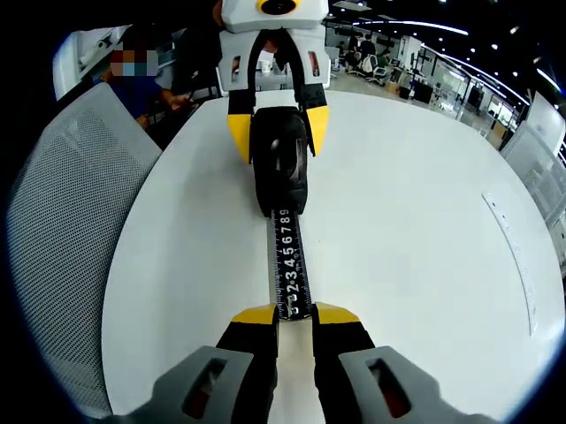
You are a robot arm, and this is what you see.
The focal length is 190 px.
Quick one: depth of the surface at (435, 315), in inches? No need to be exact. 4
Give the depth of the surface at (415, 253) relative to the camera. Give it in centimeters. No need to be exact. 15
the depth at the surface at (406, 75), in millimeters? 2785
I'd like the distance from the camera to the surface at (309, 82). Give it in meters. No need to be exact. 0.13
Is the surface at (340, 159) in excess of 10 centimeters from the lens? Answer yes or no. yes
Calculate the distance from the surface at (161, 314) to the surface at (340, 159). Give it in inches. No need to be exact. 11
